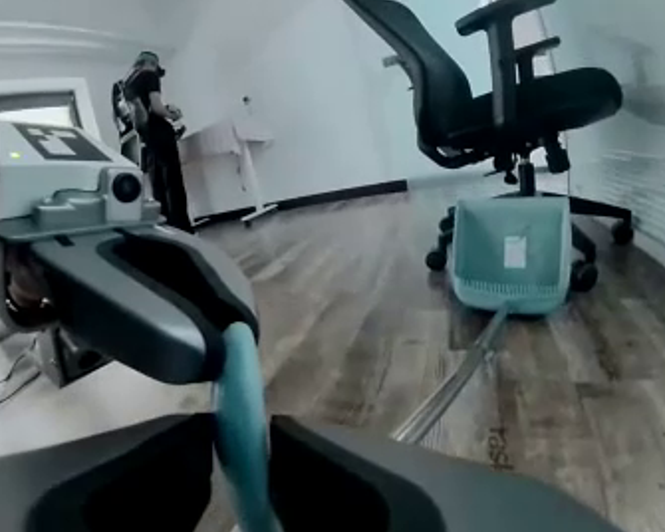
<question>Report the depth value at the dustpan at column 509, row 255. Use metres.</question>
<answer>About 0.67m.</answer>
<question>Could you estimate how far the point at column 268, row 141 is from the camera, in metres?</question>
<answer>About 2.89m.</answer>
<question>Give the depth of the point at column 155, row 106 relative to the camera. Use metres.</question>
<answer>About 2.02m.</answer>
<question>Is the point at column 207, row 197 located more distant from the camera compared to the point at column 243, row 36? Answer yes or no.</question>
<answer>Yes.</answer>
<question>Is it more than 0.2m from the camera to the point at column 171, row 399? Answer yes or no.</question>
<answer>Yes.</answer>
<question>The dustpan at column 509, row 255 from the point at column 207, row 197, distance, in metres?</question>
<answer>About 3.46m.</answer>
